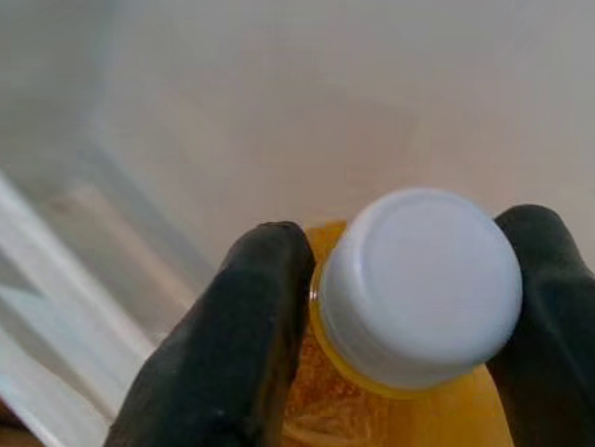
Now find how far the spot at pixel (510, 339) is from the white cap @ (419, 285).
1.8 cm
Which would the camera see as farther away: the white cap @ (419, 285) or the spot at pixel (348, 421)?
the spot at pixel (348, 421)
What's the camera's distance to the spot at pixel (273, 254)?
8.2 cm
